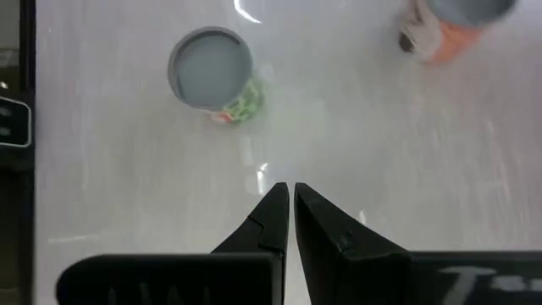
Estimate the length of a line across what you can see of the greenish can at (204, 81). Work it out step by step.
True span ≈ 6.0 cm
Endpoints: (175, 93), (251, 63)
Span in the image = √((251 - 175)² + (93 - 63)²) = 82 px
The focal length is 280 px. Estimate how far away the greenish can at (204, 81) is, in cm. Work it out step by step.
Depth = focal length × true span / span in the image = 280 × 6.0 / 82 = 20.5 cm
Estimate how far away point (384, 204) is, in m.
0.24
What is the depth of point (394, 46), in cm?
25.2
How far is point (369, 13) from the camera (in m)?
0.26
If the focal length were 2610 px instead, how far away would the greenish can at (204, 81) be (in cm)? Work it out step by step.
Depth = focal length × true span / span in the image = 2610 × 6.0 / 82 = 191.0 cm
